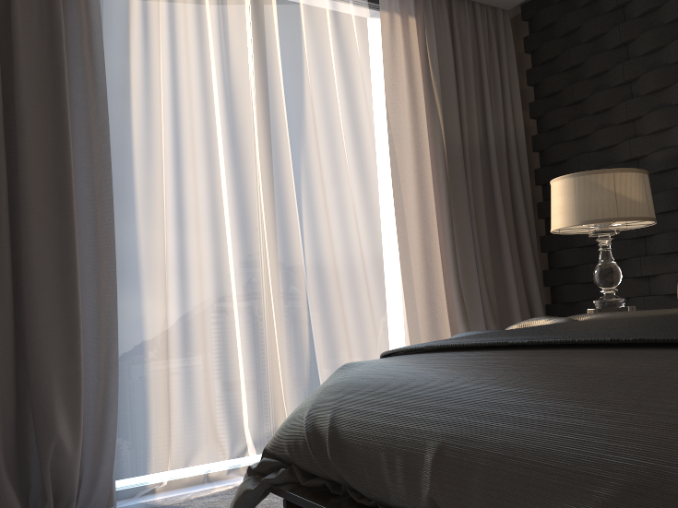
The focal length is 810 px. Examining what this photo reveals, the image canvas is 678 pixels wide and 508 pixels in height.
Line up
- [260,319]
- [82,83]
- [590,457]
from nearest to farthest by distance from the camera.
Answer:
1. [590,457]
2. [82,83]
3. [260,319]

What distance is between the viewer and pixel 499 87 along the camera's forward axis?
4719 mm

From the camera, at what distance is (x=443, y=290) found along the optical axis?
14.0 ft

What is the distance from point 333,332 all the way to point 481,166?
1347 mm

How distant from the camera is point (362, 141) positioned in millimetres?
4192

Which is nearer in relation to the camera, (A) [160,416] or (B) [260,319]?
(A) [160,416]

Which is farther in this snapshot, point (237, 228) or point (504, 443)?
point (237, 228)

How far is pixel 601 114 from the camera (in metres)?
4.17

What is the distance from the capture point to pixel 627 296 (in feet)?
13.1

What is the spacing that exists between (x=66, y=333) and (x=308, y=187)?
4.42 ft

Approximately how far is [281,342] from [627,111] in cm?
206

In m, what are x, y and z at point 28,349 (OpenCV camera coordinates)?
(-1.10, 0.34, 3.09)

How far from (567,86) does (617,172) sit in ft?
4.24

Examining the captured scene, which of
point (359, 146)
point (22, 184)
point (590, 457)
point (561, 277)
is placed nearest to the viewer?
point (590, 457)

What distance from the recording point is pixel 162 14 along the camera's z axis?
374 centimetres

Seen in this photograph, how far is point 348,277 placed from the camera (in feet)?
13.4

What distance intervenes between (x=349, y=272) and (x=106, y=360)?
4.16 feet

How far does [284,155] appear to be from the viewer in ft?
12.8

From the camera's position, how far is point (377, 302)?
13.7 feet

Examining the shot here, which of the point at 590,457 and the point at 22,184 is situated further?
the point at 22,184

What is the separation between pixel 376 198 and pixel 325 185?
295mm

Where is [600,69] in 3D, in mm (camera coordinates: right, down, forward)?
(1367, -972, 4125)

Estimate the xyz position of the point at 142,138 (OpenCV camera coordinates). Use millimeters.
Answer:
(-821, -489, 3586)
